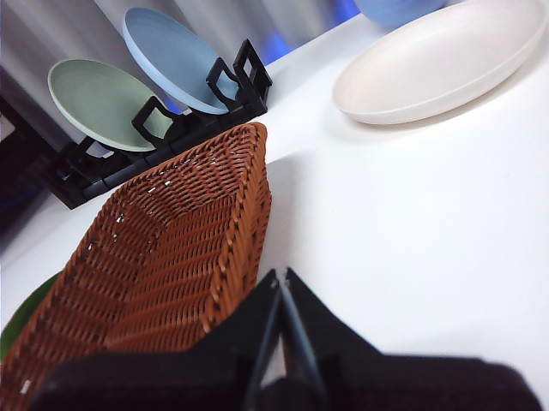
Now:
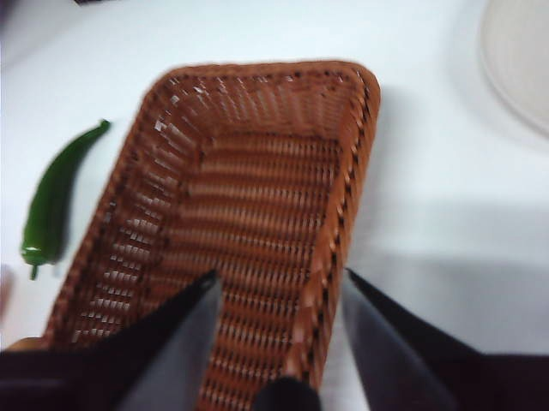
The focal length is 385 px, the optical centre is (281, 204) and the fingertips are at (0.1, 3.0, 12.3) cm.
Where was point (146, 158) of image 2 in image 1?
[106, 240]
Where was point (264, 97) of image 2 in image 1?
[196, 174]
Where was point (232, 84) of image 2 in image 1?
[171, 172]
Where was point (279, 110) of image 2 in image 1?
[208, 180]
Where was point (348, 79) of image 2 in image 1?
[245, 130]
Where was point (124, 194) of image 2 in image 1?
[85, 265]
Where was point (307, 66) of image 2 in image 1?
[219, 135]
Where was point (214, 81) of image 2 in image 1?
[159, 176]
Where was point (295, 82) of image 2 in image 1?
[213, 151]
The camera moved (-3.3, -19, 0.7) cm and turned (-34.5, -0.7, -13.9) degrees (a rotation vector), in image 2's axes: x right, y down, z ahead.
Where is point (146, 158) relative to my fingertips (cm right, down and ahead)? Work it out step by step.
Match in image 1: (106, 240)
Lens distortion: small
Without the rotation = (106, 240) rotated by (34.5, 0.7, 13.9) degrees = (109, -63)
Parallax in y = -63 - 158 = -221 px
Pixels from centre = -63 - 204 = -267 px
Depth = (focal length * move down - pixels from centre * move ahead) / parallax = (385 * (-19) - (-267) * 0.7) / (-221) = (-7315 - (-186.9)) / (-221) = -7128.1 / (-221) = 32.3 cm
Right of the camera = (x - centre x) * depth / focal length = (146 - 281) * 32.3 / 385 = -11.3 cm
Down from the camera = (y - centre y) * depth / focal length = (158 - 204) * 32.3 / 385 = -3.9 cm
From the fingertips = (right, down, depth) - fingertips = (-11.3, -3.9, 32.3) - (0.1, 3.0, 12.3) = (-11.4, -6.9, 20.0) cm
Between the fingers? no
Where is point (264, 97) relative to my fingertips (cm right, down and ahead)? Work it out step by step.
Match in image 1: (196, 174)
Lens distortion: small
Without the rotation = (196, 174) rotated by (34.5, 0.7, 13.9) degrees = (223, -133)
Parallax in y = -133 - 97 = -230 px
Pixels from centre = -133 - 204 = -337 px
Depth = (focal length * move down - pixels from centre * move ahead) / parallax = (385 * (-19) - (-337) * 0.7) / (-230) = (-7315 - (-235.9)) / (-230) = -7079.1 / (-230) = 30.8 cm
Right of the camera = (x - centre x) * depth / focal length = (264 - 281) * 30.8 / 385 = -1.4 cm
Down from the camera = (y - centre y) * depth / focal length = (97 - 204) * 30.8 / 385 = -8.6 cm
From the fingertips = (right, down, depth) - fingertips = (-1.4, -8.6, 30.8) - (0.1, 3.0, 12.3) = (-1.5, -11.6, 18.5) cm
Between the fingers? no
